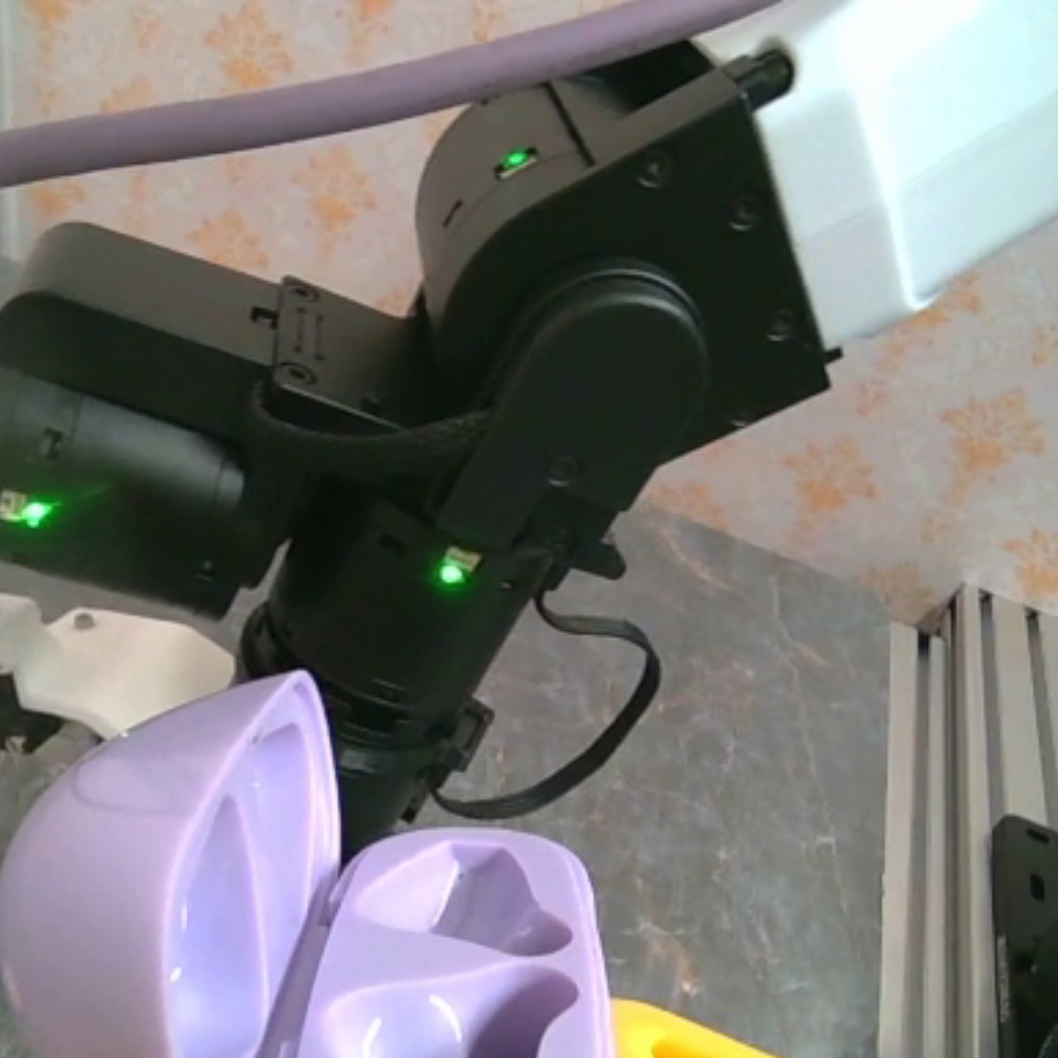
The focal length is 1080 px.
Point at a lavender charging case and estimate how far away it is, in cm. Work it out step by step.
Position in the image: (399, 1015)
Endpoints: (9, 996), (605, 996)
Span in the image = 605 - 9 = 596 px
Physical span ~ 3.8 cm
Depth = focal length * physical span / span in the image = 1080 * 3.8 / 596 = 6.9 cm
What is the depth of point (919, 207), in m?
0.18
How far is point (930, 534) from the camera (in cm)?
67.2
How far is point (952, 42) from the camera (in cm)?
16.9
